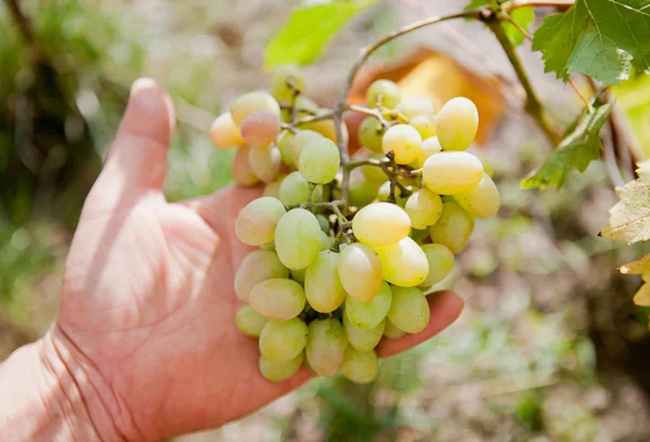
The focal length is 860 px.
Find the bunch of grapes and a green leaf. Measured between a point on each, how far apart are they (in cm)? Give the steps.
Bunch of grapes: pixel (347, 220), depth ≈ 39.1 cm
Green leaf: pixel (572, 150), depth ≈ 39.7 cm
Difference across the image ≈ 10.9 cm
Depth difference = 39.7 - 39.1 = 0.6 cm
Distance = √(difference across the image² + depth difference²) = √(10.9² + 0.6²) = 10.9 cm
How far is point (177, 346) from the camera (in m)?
0.46
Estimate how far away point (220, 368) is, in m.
0.45
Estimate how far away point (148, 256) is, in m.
0.48
